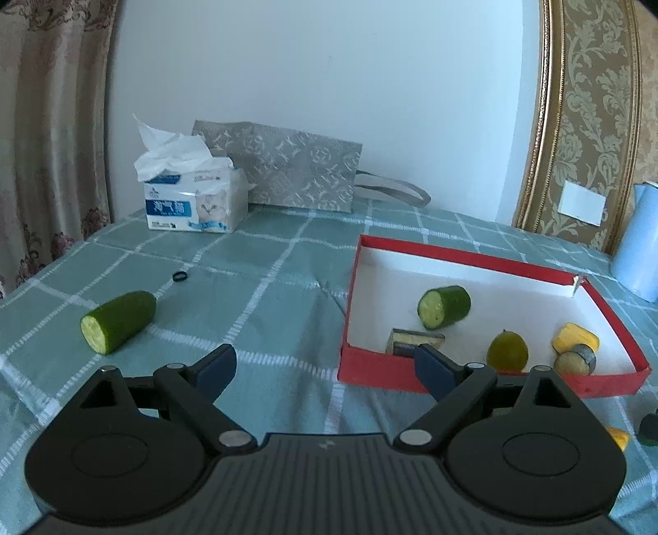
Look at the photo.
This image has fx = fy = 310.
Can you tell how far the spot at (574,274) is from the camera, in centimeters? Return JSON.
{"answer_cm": 32.0}
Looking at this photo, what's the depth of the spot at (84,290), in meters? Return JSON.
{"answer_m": 0.243}
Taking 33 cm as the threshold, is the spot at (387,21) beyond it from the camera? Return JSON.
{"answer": true}
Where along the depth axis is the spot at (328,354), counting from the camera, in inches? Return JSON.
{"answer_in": 8.7}
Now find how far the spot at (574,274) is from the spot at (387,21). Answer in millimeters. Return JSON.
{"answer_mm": 706}
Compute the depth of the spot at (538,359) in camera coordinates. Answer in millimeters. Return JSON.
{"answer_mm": 225}
